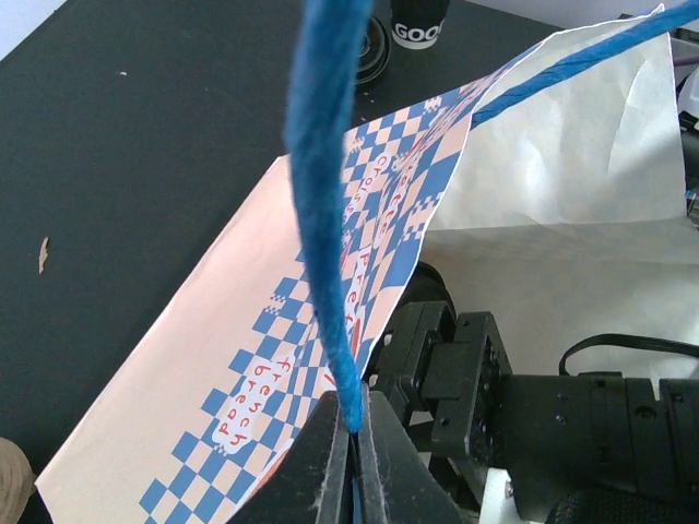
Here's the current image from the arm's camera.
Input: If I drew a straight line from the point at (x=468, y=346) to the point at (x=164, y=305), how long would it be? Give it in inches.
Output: 13.1
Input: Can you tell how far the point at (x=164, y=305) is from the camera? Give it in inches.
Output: 16.1
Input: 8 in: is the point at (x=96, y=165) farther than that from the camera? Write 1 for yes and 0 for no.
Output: 1
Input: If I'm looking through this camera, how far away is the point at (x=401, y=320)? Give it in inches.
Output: 7.4
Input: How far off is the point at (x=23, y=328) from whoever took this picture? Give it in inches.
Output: 15.7
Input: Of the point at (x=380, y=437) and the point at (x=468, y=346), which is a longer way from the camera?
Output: point at (x=468, y=346)
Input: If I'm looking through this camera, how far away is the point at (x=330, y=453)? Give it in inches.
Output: 2.5
